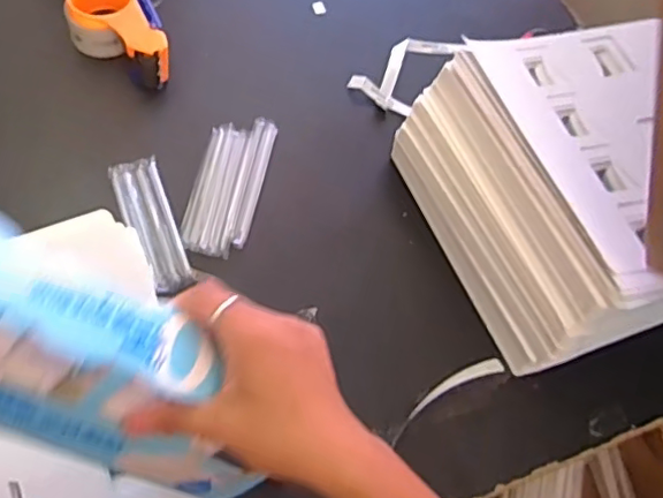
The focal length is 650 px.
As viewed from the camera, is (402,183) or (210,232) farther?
(402,183)

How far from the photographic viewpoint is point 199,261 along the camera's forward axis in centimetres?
65.0

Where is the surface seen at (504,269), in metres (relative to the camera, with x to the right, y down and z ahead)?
(0.153, 0.015, 0.638)

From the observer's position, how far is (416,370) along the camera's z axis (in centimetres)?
65.3

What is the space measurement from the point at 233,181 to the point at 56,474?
340 mm

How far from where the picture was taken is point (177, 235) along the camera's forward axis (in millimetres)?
655

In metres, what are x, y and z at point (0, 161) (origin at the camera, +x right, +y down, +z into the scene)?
(-0.375, -0.098, 0.679)

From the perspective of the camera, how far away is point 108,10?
0.698 metres

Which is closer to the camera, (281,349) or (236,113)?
(281,349)

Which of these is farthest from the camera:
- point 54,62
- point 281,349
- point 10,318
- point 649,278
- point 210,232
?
point 54,62

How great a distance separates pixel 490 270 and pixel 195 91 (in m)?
0.380

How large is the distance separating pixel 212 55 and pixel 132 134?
144 mm

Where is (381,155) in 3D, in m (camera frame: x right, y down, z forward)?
(0.052, -0.110, 0.752)

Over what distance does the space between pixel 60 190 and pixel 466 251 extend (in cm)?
43.2

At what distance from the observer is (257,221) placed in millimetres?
680

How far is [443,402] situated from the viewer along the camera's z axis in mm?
644

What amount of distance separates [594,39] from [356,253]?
1.135 feet

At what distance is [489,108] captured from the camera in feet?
2.069

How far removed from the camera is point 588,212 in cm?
63.6

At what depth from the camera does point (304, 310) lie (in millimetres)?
653

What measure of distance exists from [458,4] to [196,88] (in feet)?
1.185

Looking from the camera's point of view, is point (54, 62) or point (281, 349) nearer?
point (281, 349)

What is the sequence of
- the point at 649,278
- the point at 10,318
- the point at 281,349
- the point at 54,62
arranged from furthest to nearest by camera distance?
the point at 54,62 → the point at 649,278 → the point at 281,349 → the point at 10,318
